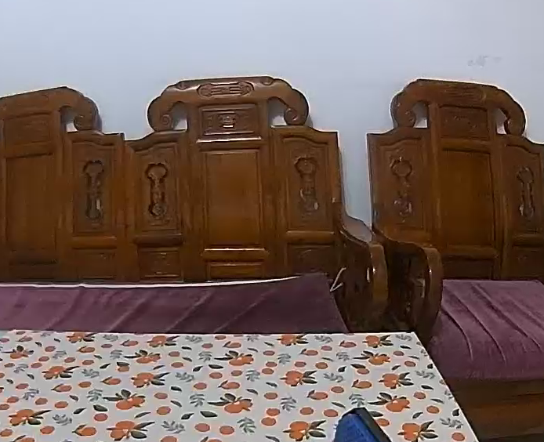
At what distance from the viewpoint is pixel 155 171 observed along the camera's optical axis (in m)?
1.550

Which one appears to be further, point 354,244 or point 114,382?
point 354,244

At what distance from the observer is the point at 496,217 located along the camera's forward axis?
1.557 m

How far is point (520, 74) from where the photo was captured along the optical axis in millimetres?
1563

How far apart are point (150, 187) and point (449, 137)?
1028 millimetres

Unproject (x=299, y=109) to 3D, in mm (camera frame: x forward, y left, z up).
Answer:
(1549, -99, 360)

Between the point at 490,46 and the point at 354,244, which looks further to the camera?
the point at 490,46

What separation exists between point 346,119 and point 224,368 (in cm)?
104.9

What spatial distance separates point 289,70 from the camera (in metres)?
1.563

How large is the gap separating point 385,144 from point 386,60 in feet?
0.946

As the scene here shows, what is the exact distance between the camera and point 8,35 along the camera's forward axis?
4.909 ft

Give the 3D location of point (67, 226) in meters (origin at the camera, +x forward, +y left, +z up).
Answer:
(1.533, 0.689, -0.012)

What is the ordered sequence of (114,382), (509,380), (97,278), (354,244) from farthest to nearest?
(97,278) > (354,244) > (509,380) > (114,382)

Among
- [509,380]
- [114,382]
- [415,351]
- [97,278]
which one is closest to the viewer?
[114,382]

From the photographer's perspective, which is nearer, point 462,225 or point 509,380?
point 509,380

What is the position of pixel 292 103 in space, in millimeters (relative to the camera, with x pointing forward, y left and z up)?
(1545, -79, 378)

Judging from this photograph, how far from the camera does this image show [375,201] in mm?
1575

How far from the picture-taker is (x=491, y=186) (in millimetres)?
1565

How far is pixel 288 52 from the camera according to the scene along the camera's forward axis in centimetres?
155.2

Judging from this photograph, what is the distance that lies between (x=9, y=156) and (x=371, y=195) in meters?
1.273

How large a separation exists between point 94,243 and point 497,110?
1.485 m

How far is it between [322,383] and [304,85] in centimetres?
108.3

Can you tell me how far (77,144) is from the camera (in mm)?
1544
